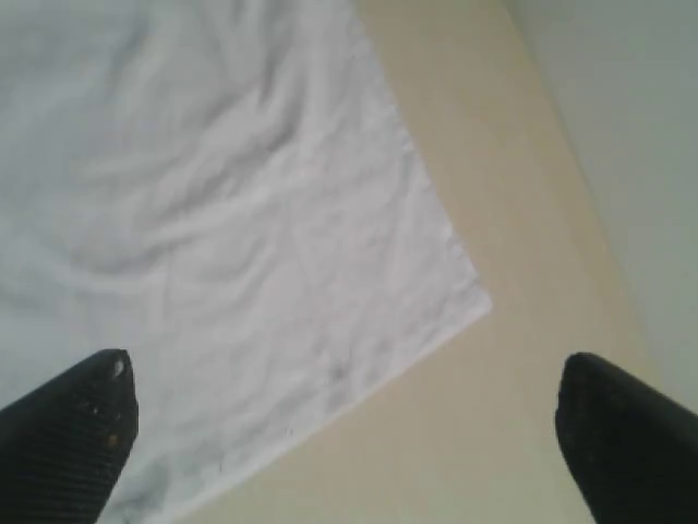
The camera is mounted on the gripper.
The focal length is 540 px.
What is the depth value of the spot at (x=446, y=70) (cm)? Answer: About 40.8 cm.
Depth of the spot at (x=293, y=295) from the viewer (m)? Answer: About 0.327 m.
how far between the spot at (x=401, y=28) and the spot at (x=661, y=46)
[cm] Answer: About 17.0 cm.
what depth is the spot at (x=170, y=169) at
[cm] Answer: About 30.0 cm.
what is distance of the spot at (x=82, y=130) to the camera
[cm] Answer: About 28.3 cm.
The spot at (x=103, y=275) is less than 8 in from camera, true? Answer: No.
